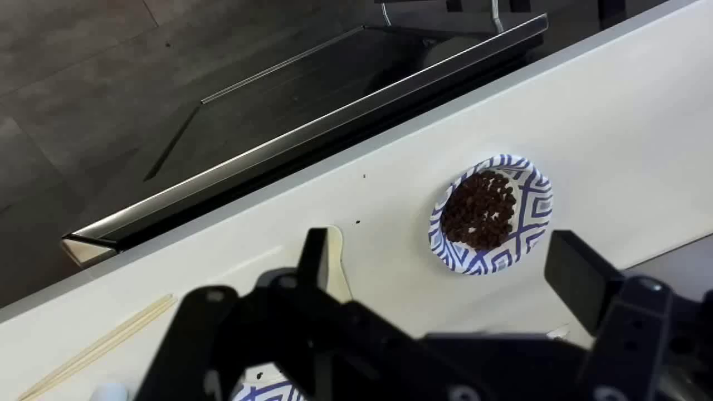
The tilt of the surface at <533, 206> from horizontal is 63°.
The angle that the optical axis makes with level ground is 62°.
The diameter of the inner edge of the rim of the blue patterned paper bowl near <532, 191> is 5.3 inches.
